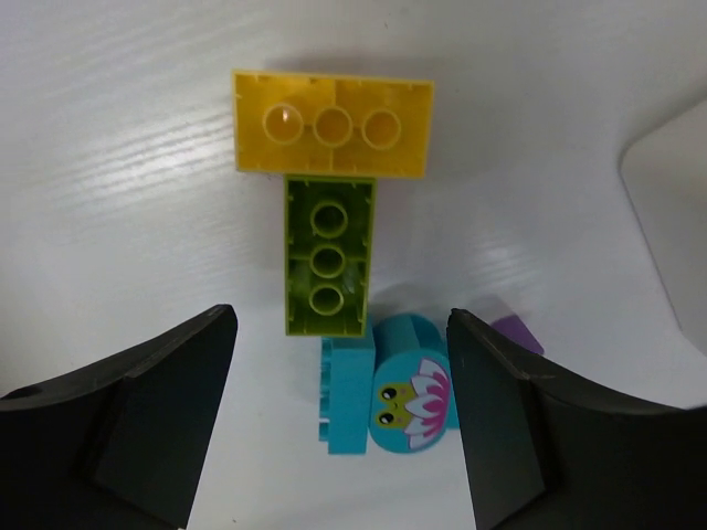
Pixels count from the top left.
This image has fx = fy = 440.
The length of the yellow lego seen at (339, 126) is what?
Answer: 6.3 centimetres.
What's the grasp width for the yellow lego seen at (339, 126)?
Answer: 3.1 centimetres.
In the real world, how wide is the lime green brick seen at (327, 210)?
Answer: 3.1 centimetres.
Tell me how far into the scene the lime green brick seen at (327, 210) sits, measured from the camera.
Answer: 15.6 centimetres.
